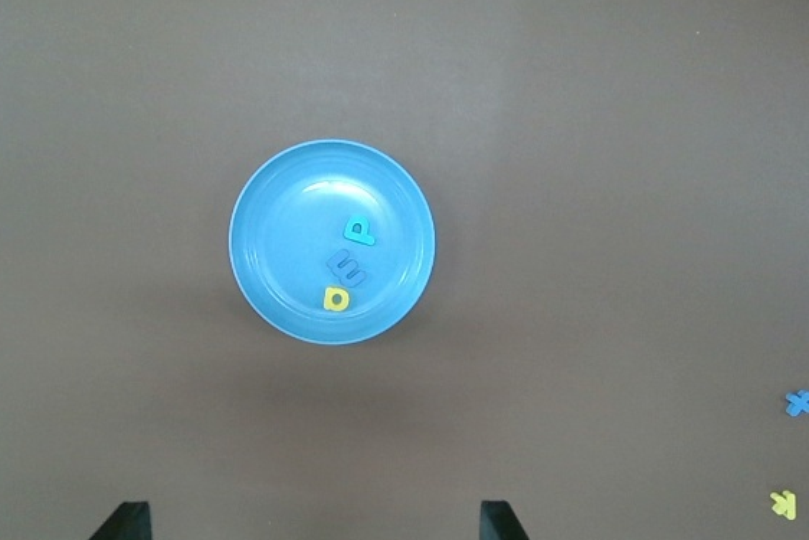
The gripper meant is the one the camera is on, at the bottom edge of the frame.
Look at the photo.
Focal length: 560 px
Distance from the jaw tips to the blue plate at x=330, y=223 along the approach axis?
Close to 394 mm.

